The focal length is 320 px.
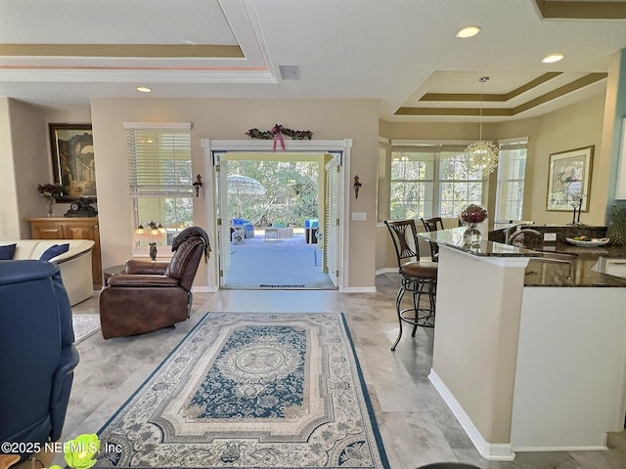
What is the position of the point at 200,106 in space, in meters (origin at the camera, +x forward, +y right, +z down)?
(4.60, -1.64, -1.85)

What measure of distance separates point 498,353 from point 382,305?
8.31ft

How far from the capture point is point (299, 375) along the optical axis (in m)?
2.50

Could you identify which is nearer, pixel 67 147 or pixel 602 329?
pixel 602 329

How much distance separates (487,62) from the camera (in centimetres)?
338

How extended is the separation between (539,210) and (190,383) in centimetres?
592

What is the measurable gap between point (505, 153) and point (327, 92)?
12.5 feet

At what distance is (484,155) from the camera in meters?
5.21

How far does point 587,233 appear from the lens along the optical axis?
322cm

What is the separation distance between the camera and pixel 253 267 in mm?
6562

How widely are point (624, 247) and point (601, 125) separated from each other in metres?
2.36

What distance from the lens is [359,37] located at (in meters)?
2.84

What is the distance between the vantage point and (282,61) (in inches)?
131

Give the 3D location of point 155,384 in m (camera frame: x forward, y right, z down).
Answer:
(2.37, -1.18, 1.12)

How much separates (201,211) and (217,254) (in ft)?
2.28

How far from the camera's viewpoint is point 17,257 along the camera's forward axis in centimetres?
418

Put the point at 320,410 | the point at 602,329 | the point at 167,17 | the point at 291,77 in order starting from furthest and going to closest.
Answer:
the point at 291,77 > the point at 167,17 > the point at 320,410 > the point at 602,329

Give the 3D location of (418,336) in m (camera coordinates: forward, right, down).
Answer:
(3.28, 1.09, 1.06)

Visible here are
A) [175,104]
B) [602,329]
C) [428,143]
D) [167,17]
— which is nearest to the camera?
[602,329]

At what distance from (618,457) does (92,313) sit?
16.2 ft

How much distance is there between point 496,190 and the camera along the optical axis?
6074mm

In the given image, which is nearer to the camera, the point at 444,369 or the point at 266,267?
the point at 444,369

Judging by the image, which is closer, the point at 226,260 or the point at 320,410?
the point at 320,410
